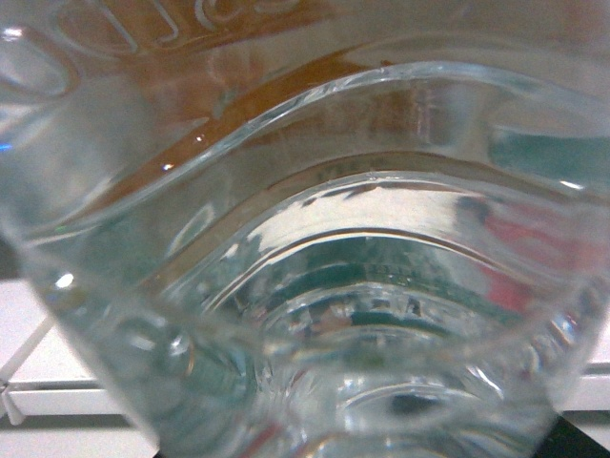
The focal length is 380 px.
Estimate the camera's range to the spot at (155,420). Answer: about 19.2 cm
